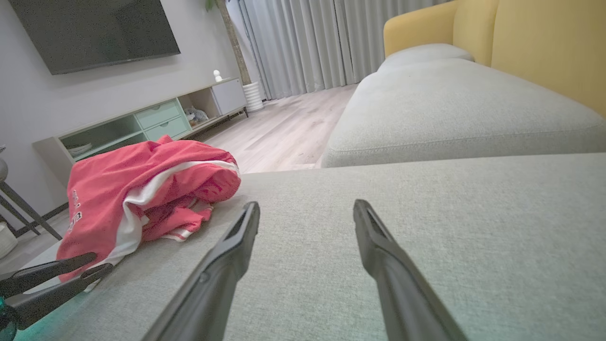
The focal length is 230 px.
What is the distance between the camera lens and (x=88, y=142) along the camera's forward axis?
1.682 meters

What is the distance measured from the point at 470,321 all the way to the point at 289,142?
66.06 inches

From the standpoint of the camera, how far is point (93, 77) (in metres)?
1.800

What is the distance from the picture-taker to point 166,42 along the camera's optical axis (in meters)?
2.270

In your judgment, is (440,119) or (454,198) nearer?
(454,198)

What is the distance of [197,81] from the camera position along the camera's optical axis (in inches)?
106.46

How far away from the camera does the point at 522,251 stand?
16.0cm

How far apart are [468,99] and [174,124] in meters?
2.260

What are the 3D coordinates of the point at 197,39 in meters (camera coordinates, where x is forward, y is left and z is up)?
(2.696, 1.247, 1.773)

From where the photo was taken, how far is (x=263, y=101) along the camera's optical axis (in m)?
3.891

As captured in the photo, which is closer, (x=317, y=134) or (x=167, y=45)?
(x=317, y=134)

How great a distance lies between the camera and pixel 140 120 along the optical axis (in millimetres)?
1852

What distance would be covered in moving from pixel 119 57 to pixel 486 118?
2.588 metres

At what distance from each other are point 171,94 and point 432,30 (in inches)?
103.27

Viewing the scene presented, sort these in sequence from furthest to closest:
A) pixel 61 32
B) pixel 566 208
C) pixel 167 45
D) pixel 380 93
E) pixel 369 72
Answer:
pixel 369 72
pixel 167 45
pixel 61 32
pixel 380 93
pixel 566 208

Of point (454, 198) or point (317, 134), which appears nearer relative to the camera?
point (454, 198)

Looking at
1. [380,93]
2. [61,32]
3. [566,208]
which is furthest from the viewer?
[61,32]

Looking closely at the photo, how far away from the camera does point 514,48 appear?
855mm

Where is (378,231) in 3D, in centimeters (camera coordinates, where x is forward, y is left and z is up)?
(8.9, -2.8, -1.6)

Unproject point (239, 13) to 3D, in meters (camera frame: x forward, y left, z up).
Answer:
(3.274, 0.921, 2.514)

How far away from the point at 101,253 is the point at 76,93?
2.239 metres

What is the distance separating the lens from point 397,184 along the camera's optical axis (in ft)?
0.905

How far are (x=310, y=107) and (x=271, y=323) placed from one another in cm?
266.8
